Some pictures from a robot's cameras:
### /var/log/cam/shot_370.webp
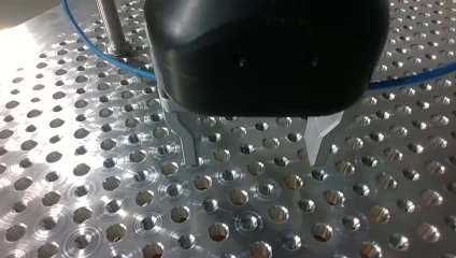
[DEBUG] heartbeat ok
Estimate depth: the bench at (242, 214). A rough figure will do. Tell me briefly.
Maybe 6 inches.
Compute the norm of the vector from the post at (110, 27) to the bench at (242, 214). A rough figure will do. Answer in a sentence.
I'd say 7 inches.
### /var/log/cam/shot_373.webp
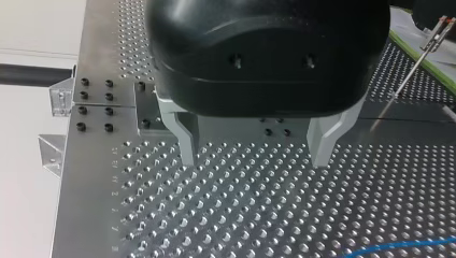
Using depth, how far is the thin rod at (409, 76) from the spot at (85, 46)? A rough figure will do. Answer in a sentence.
The distance is about 23 inches.
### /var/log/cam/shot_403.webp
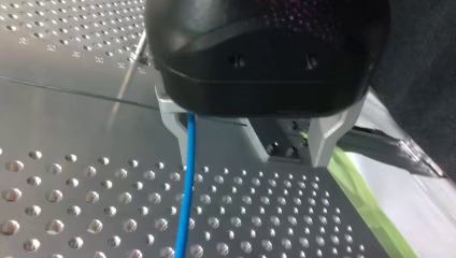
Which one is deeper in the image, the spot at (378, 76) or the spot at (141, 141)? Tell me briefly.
Looks like the spot at (378, 76).
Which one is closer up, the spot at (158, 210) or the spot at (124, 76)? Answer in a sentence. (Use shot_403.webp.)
It's the spot at (158, 210).
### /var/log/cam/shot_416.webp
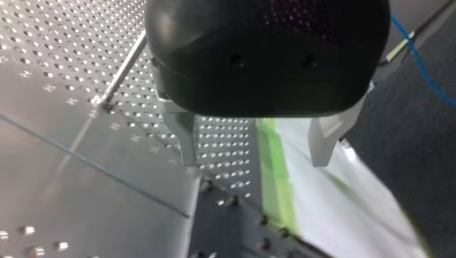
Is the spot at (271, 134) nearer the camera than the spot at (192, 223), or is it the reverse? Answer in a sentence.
It's the spot at (192, 223).
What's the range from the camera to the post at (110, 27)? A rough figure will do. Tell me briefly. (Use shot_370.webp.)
Looks like 9 inches.
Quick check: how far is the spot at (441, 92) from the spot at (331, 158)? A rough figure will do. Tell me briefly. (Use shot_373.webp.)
About 18 inches.
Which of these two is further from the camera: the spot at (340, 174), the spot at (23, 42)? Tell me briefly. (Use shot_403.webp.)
Farther: the spot at (340, 174)
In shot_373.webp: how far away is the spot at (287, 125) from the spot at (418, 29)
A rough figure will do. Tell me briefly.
Straight line: 37 inches.
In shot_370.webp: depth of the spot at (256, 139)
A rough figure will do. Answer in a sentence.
I'd say 7 inches.
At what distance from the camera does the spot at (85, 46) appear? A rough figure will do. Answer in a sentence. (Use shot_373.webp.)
Its depth is about 20 inches.
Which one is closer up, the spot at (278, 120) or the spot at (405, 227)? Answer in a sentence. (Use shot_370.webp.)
Pretty sure it's the spot at (405, 227).
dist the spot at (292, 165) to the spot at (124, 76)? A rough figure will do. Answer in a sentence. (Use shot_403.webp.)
They're about 7 inches apart.
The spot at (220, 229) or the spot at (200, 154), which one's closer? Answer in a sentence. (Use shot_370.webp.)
The spot at (220, 229) sits closer.
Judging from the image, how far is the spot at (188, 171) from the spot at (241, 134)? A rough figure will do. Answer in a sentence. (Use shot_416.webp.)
My estimate is 6 inches.
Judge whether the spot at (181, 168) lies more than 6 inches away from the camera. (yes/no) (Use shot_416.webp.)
Yes
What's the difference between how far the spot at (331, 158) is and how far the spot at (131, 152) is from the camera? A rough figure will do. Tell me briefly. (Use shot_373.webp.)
Around 3 inches, I think.
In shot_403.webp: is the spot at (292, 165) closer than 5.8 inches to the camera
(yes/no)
No
